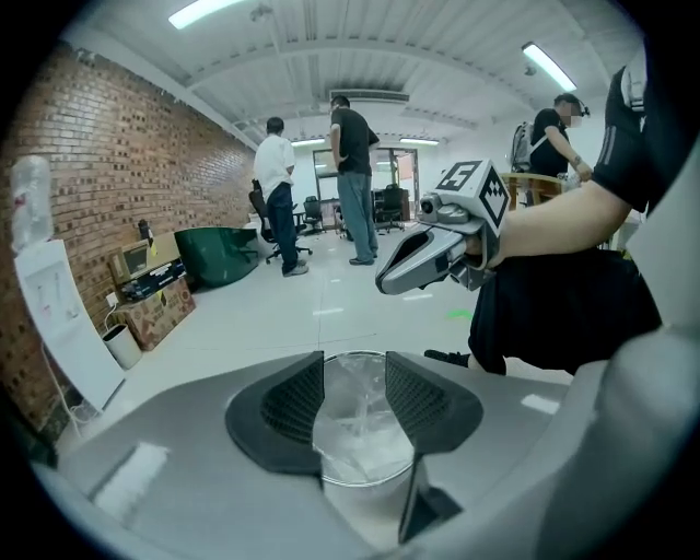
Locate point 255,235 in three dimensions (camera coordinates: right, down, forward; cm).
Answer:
(-139.6, -55.9, 213.4)

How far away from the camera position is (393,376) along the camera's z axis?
8.9 cm

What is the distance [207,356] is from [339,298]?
0.898 metres

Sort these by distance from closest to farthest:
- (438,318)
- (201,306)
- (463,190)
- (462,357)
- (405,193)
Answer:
(463,190) → (462,357) → (438,318) → (201,306) → (405,193)

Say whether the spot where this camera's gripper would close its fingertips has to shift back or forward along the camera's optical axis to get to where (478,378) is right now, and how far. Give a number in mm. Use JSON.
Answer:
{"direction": "back", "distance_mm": 60}

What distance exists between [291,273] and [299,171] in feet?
13.356

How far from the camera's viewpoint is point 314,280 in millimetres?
1506

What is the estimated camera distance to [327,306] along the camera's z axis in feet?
3.525

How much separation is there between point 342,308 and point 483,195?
97.5 cm

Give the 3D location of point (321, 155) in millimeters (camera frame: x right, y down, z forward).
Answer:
(-927, -3462, 4155)

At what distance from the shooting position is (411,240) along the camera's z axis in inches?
8.25

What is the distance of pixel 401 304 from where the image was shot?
1018mm

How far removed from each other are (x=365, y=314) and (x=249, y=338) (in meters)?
0.687

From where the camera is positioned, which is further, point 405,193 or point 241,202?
point 405,193

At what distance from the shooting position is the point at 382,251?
7.411 feet

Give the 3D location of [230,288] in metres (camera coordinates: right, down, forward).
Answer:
(-1.289, 0.143, 1.501)

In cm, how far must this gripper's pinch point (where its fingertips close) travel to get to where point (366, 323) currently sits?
80.5

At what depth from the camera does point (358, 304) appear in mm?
1067

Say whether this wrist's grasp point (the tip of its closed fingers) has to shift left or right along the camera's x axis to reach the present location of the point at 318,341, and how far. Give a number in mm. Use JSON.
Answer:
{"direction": "left", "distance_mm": 177}

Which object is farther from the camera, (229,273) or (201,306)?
(229,273)

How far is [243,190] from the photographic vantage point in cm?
276.1

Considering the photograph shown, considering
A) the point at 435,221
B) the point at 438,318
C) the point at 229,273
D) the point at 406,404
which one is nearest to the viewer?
the point at 406,404

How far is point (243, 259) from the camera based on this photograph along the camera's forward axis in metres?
1.806

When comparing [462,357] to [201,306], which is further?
[201,306]

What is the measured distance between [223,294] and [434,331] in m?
1.788

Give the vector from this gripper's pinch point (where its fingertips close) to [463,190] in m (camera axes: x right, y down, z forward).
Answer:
(0.106, -0.140, 0.031)

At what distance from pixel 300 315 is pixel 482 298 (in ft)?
3.111
